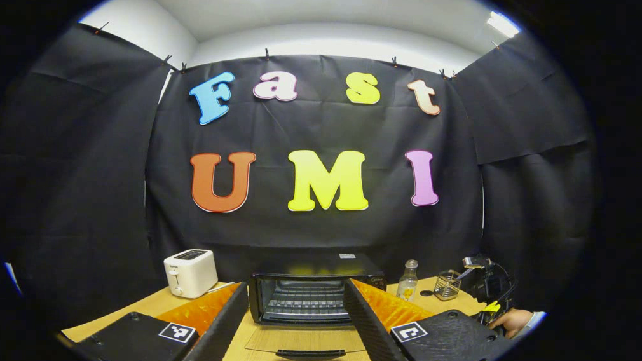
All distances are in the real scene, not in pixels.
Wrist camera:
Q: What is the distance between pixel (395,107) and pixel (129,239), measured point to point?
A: 1.469m
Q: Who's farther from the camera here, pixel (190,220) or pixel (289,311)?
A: Pixel (190,220)
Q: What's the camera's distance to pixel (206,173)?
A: 0.796m
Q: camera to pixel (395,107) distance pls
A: 0.949m
